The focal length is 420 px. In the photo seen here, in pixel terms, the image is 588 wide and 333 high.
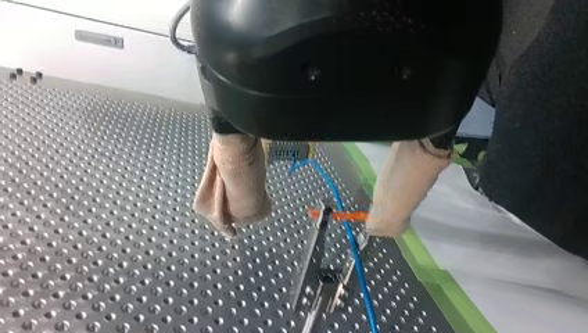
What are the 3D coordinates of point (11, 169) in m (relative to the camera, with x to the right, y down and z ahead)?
(-0.309, -0.010, 0.454)

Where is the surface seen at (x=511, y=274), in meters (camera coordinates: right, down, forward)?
(0.275, 0.122, 0.548)

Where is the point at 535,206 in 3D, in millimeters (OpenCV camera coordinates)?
(426, 48, 761)

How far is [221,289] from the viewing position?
373 mm

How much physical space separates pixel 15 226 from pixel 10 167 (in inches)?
4.57

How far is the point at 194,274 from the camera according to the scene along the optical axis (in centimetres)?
38.3

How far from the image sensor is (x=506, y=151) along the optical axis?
2.647 feet

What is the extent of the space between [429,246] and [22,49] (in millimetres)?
1080

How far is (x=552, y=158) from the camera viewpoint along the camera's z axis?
73.5cm

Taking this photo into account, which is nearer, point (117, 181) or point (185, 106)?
point (117, 181)

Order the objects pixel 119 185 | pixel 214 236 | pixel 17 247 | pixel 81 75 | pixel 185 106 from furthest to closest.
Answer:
1. pixel 81 75
2. pixel 185 106
3. pixel 119 185
4. pixel 214 236
5. pixel 17 247

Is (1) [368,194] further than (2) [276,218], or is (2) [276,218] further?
(1) [368,194]

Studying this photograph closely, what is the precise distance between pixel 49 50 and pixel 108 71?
14.6 cm

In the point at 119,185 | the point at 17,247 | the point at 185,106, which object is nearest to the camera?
the point at 17,247

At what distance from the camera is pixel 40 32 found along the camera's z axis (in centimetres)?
104.8

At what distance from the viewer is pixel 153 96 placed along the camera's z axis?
2.515 ft

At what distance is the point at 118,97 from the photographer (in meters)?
0.717

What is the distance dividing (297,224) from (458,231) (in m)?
0.264

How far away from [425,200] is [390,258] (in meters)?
0.243

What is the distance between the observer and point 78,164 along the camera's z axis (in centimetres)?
49.9

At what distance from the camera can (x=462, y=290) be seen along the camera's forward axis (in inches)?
18.72

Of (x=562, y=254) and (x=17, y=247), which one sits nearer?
(x=17, y=247)

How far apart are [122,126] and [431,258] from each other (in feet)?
1.535
